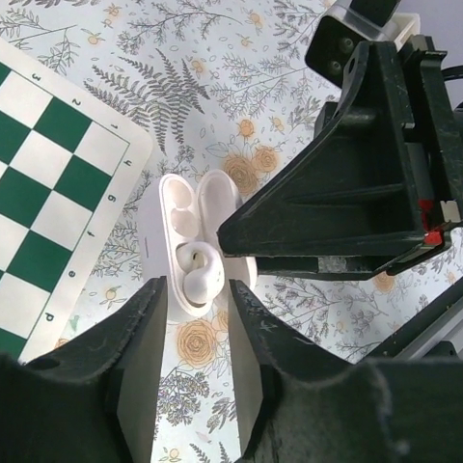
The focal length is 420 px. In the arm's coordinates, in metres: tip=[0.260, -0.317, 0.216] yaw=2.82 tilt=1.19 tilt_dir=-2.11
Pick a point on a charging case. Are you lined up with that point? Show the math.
Charging case: pixel (170, 198)
Where the gripper would land if lowered vertically: (74, 320)
Offset right in the image ≈ 0.003 m
Offset up in the image ≈ 0.044 m
Image right, in the arm's axes = (cos(yaw), sin(yaw)) = (cos(2.82), sin(2.82)) = (-0.949, 0.316)
Image up, in the arm's axes = (-sin(yaw), cos(yaw)) = (-0.316, -0.949)
Move = offset right · image right + offset up · image up = 0.003 · (-0.949, 0.316) + 0.044 · (-0.316, -0.949) = (-0.017, -0.041) m
Goal = tip + move = (0.260, -0.317) + (-0.017, -0.041) = (0.243, -0.358) m
Distance to move = √((-0.017)² + (-0.041)²) = 0.044 m
Lined up (within 0.02 m)? 0.044 ≥ 0.02, so no
